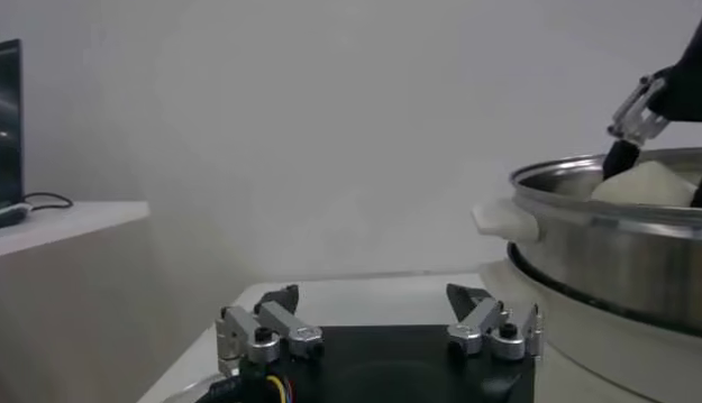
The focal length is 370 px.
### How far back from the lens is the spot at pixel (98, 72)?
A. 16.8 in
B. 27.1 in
B

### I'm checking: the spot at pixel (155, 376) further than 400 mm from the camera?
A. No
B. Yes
B

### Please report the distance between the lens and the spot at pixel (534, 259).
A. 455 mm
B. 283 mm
B

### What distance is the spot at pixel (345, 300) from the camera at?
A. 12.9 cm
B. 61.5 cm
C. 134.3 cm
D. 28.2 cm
B

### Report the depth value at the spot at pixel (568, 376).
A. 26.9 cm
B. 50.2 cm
A

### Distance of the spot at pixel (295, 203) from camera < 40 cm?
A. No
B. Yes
A

